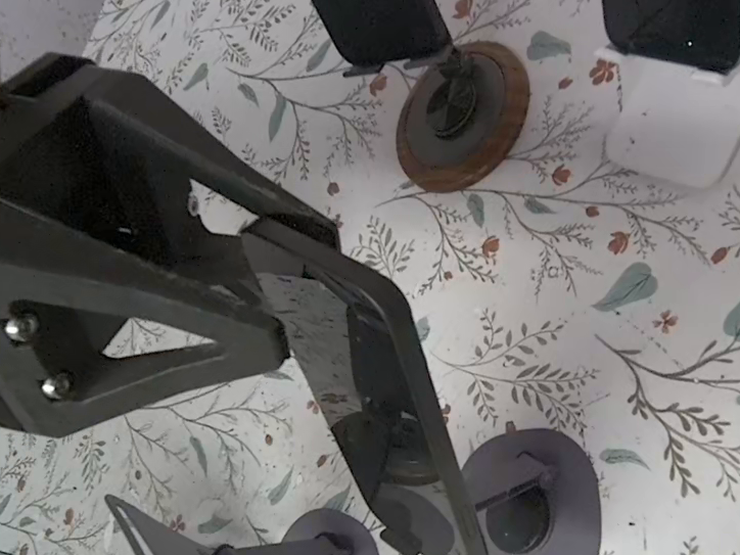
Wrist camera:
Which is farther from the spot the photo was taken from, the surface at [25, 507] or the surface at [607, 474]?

The surface at [25, 507].

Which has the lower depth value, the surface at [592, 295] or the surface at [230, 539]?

The surface at [592, 295], I think.

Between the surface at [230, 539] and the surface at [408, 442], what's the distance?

Around 10.7 inches.

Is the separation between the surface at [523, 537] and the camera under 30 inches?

yes

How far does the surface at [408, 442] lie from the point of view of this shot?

It's roughly 8.3 inches from the lens.

